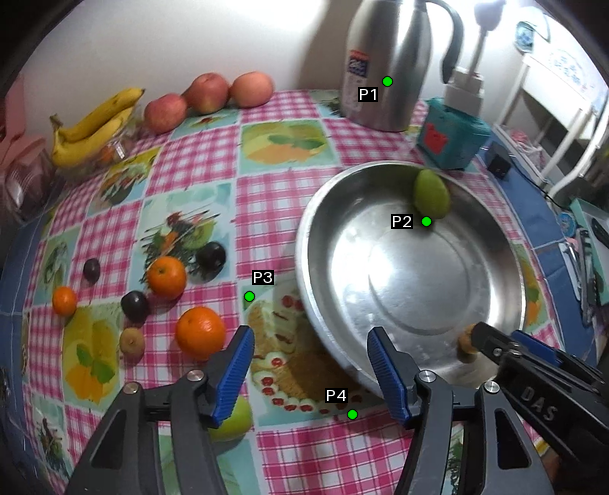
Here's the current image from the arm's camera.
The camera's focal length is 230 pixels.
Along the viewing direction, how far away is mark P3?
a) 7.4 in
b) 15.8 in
a

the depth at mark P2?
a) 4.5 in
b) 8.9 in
b

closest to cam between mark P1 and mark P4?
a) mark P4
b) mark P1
a

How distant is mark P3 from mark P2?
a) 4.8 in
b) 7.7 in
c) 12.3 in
b

